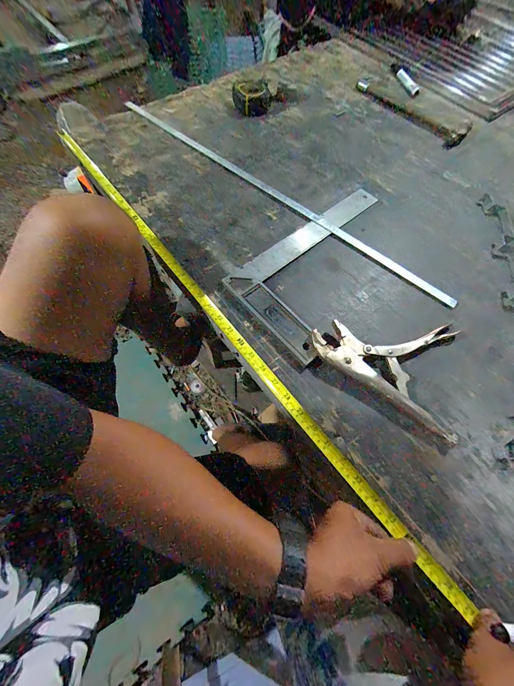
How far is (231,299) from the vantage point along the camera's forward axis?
1.372 ft

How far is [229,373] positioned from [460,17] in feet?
4.218

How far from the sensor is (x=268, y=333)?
40.1cm

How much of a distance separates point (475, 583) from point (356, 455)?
6.40 inches

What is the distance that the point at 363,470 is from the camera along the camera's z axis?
333 millimetres

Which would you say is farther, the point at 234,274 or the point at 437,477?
the point at 234,274

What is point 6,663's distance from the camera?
0.215 m

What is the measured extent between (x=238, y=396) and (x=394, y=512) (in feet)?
2.634

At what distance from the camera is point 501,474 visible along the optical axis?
336 mm

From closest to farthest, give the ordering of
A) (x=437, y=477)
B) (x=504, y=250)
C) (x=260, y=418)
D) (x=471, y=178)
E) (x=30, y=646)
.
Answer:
(x=30, y=646), (x=437, y=477), (x=504, y=250), (x=471, y=178), (x=260, y=418)

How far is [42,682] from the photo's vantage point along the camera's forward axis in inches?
8.49

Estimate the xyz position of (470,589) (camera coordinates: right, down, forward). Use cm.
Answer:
(22.2, 25.5, 28.6)

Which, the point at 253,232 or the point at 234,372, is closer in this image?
the point at 253,232

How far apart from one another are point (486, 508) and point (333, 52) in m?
1.027

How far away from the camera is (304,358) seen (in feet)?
1.258

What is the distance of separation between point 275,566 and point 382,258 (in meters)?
0.451

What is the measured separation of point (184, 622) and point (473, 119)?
59.73 inches

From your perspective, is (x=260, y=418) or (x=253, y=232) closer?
(x=253, y=232)

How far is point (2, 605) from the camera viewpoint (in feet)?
0.786

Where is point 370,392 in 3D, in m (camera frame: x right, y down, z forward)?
(0.148, 0.064, 0.358)

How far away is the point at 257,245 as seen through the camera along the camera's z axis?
0.462 metres

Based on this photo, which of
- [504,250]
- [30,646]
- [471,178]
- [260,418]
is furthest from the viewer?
[260,418]

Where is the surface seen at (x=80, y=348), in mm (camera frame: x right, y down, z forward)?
(-389, 11, 605)
